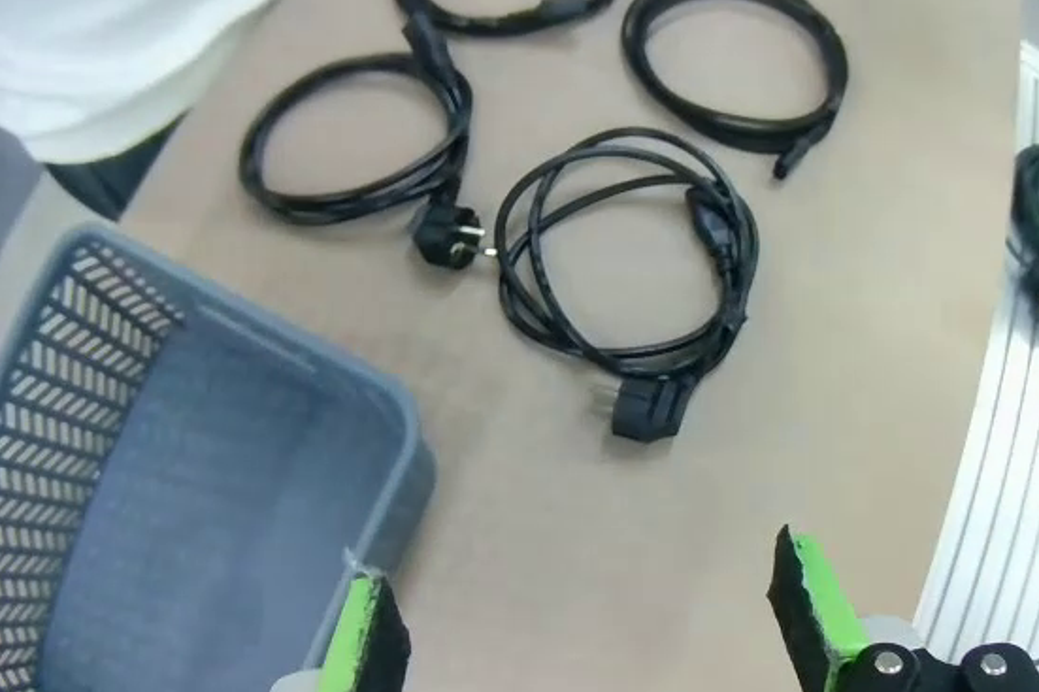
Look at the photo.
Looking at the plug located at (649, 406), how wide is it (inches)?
My estimate is 1.6 inches.
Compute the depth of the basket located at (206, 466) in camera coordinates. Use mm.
Somewhere near 364 millimeters.
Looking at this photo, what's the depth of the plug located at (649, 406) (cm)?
That's 36.6 centimeters.
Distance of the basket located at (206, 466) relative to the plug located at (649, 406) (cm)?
~26.6 centimeters
